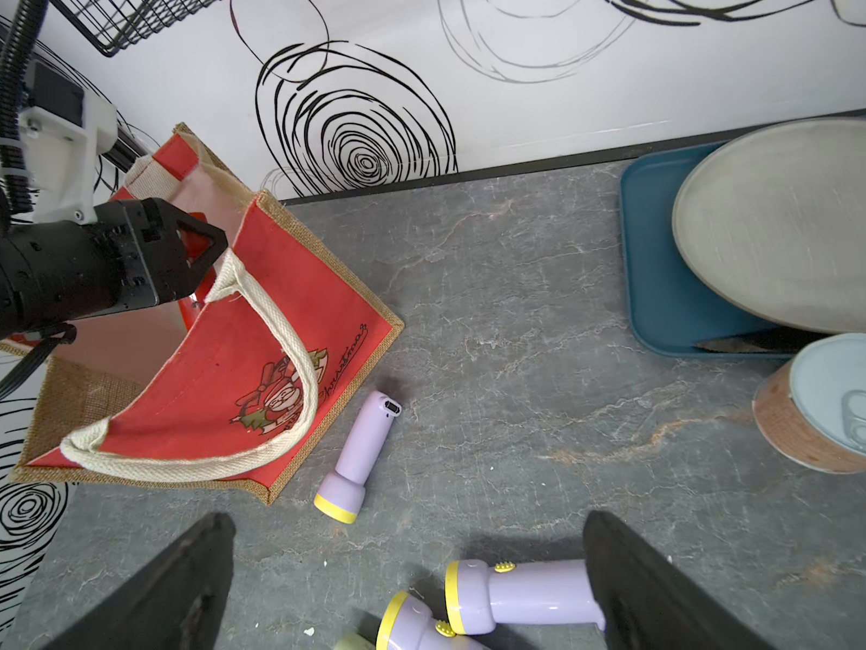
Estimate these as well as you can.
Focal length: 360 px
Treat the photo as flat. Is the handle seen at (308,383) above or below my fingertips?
above
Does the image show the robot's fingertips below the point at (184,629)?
no
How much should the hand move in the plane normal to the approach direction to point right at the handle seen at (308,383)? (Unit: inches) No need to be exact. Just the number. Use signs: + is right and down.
[-3, 3]
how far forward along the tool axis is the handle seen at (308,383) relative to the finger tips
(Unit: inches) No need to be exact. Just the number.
7
